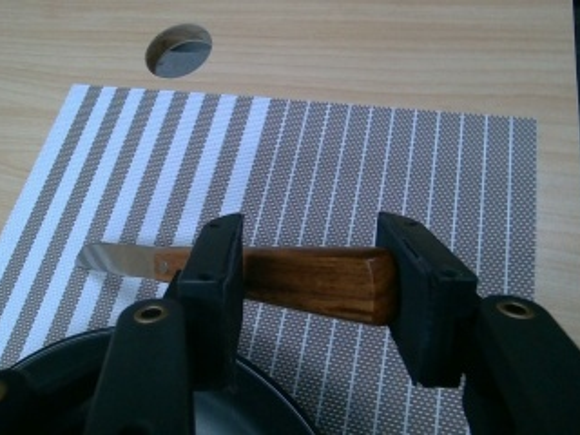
Query: From the camera, how far is the striped placemat @ (330,164)? Give it in millimeters. Format: JSON
Result: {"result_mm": 227}
Query: From the camera, how far is the wooden-handled knife @ (303,278)? Give it in millimeters. Format: JSON
Result: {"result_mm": 95}
Query: From the camera, how far is the black plate @ (263,405)? Give it in millimeters. Format: JSON
Result: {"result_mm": 168}
Query: From the camera, how far is the surface at (321,310)? Give it in millimeters. Format: JSON
Result: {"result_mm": 93}
Query: From the camera, how far is the surface at (470,187)? Give it in millimeters. Format: JSON
Result: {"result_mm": 211}
